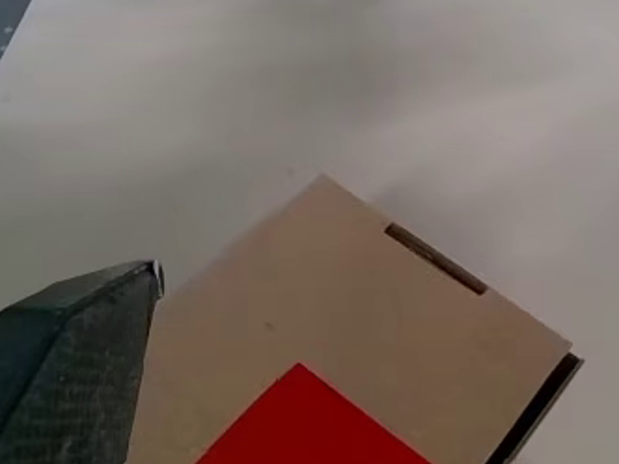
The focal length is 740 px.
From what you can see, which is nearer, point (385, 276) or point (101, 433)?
point (101, 433)

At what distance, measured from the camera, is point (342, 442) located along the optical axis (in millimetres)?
162

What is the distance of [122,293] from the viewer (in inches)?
3.61

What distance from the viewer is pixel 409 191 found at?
0.298 metres

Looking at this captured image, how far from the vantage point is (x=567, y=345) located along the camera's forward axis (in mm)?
174

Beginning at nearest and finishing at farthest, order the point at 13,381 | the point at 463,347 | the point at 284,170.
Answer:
the point at 13,381
the point at 463,347
the point at 284,170

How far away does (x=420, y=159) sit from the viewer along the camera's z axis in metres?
0.310

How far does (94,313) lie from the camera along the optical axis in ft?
0.267

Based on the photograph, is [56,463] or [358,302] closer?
[56,463]

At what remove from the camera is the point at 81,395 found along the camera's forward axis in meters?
0.077

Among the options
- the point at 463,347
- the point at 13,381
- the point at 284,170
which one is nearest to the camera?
the point at 13,381

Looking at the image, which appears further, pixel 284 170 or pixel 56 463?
pixel 284 170

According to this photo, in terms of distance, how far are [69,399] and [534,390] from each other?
12.1cm

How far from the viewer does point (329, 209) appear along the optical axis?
20.5cm

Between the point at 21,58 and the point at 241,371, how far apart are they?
239 mm

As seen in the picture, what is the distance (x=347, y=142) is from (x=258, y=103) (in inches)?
1.80

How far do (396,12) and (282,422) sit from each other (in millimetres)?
266

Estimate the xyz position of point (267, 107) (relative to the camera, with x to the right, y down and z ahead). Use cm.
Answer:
(-1.8, -5.5, 33.1)

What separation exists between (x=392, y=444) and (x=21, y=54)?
0.274m

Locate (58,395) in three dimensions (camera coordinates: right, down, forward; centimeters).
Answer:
(-2.3, 1.5, 7.3)

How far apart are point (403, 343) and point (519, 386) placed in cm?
2.9

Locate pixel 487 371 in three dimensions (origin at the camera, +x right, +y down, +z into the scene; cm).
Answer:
(4.2, 3.3, 17.1)

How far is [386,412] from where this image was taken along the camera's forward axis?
166 mm
